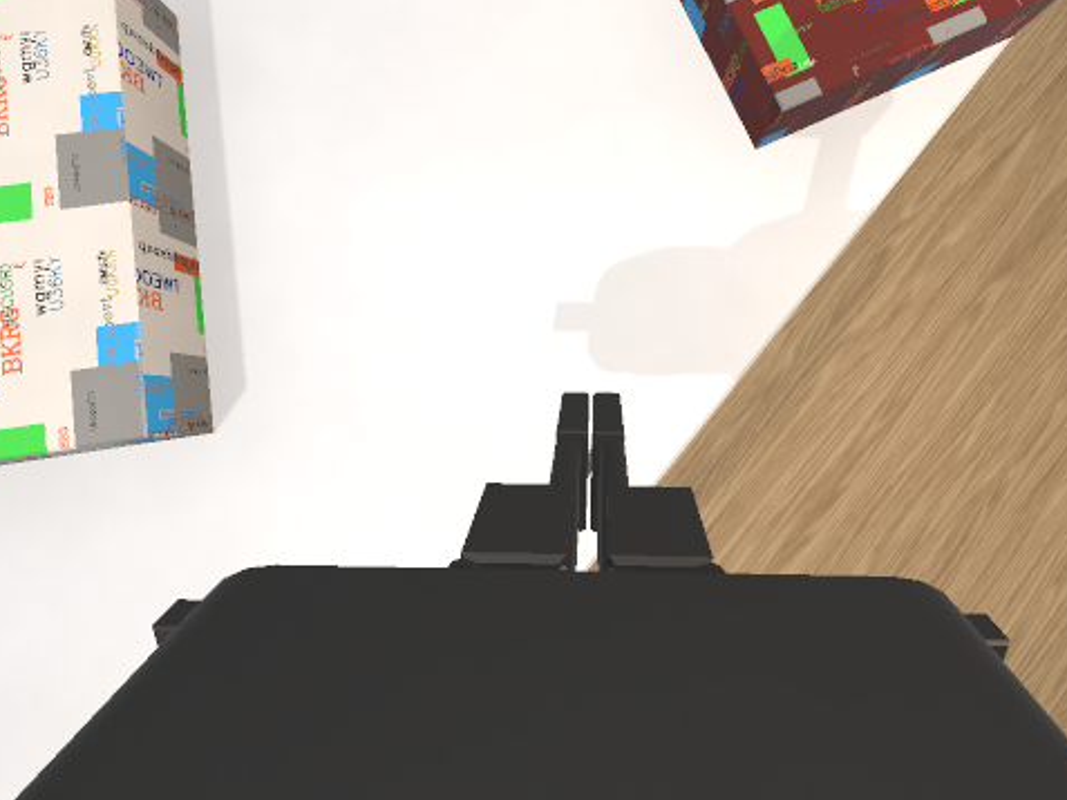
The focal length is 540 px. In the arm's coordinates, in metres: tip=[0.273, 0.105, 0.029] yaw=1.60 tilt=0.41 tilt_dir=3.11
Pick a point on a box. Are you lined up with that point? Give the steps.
Box: at (34, 217)
Going straight down, the gripper lands at: (585, 427)
Offset right in the image ≈ -0.185 m
Offset up in the image ≈ 0.065 m
Image right, in the arm's axes = (cos(yaw), sin(yaw)) = (cos(1.60), sin(1.60)) = (-0.029, 1.000)
Image up, in the arm's axes = (-sin(yaw), cos(yaw)) = (-1.000, -0.029)
Move = offset right · image right + offset up · image up = -0.185 · (-0.029, 1.000) + 0.065 · (-1.000, -0.029) = (-0.060, -0.187) m
Target = tip + move = (0.273, 0.105) + (-0.060, -0.187) = (0.213, -0.082) m
Length of the move = √((-0.060)² + (-0.187)²) = 0.196 m
Lined up (within 0.02 m)? 0.196 ≥ 0.02, so no
